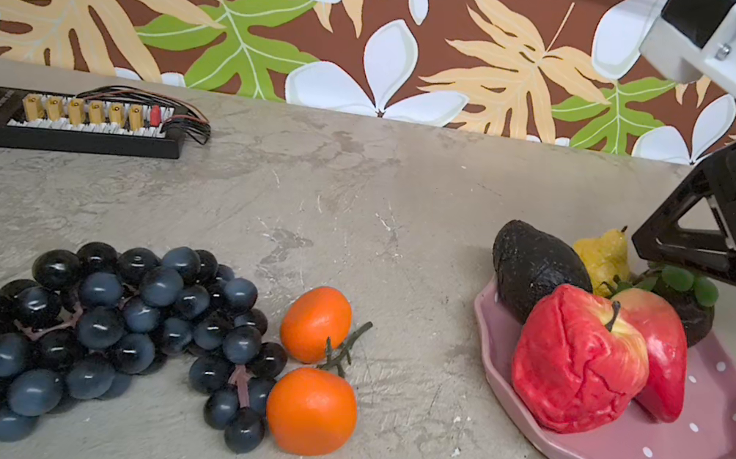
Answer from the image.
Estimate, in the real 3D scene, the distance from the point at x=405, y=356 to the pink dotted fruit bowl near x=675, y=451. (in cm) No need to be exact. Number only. 17
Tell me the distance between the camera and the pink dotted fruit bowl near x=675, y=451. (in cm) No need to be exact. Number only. 27
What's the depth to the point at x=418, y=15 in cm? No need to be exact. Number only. 59
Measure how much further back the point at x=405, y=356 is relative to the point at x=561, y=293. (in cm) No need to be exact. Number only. 6
